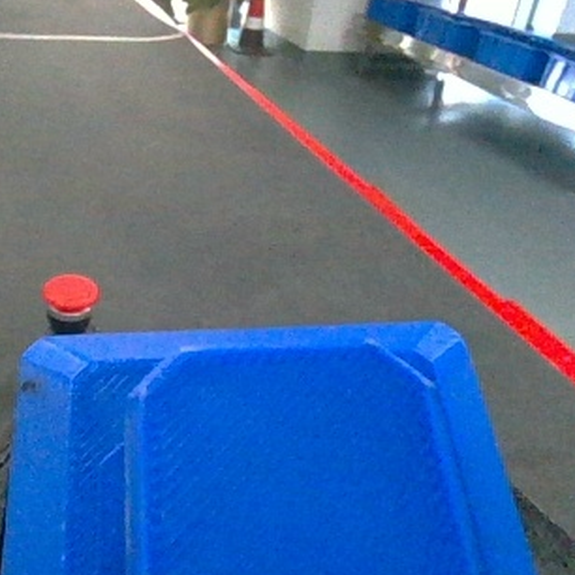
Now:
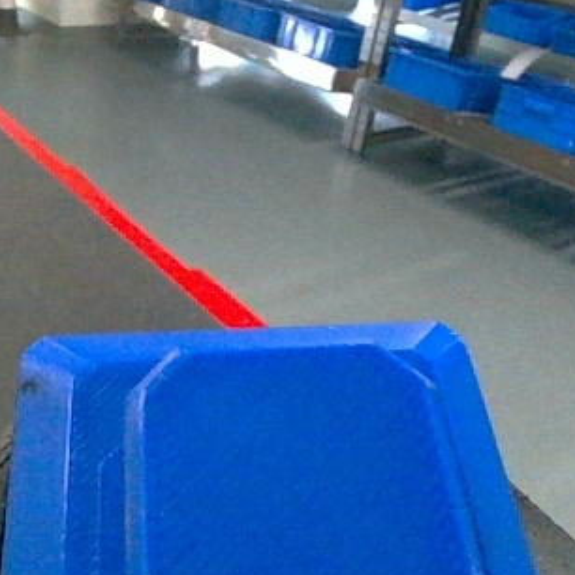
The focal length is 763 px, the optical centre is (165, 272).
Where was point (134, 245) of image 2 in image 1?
[444, 267]
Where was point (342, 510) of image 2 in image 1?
on the gripper
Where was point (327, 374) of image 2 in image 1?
on the gripper
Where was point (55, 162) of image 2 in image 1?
[357, 179]
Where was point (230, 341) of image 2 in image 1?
on the gripper
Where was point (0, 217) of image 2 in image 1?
[313, 224]
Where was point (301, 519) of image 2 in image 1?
on the gripper
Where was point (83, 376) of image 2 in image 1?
on the gripper
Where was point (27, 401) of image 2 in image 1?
on the gripper
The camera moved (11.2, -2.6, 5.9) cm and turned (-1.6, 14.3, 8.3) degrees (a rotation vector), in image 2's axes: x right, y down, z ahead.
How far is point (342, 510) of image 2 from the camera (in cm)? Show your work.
In image 1: it moves with the camera, so can't triangulate
Depth by eye ≈ 6.5 cm
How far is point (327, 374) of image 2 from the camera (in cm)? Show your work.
In image 1: it moves with the camera, so can't triangulate
Depth by eye ≈ 7.0 cm
